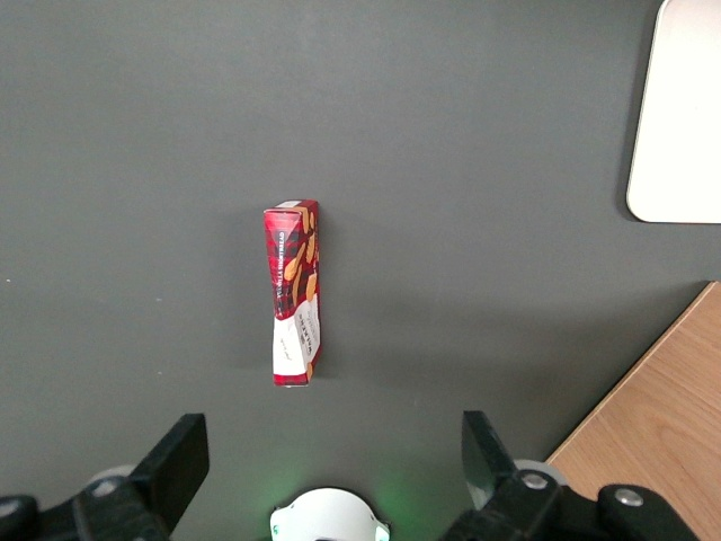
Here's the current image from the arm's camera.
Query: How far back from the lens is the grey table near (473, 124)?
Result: 535 mm
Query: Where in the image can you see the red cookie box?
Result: (293, 293)
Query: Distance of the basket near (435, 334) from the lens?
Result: Can't see any basket
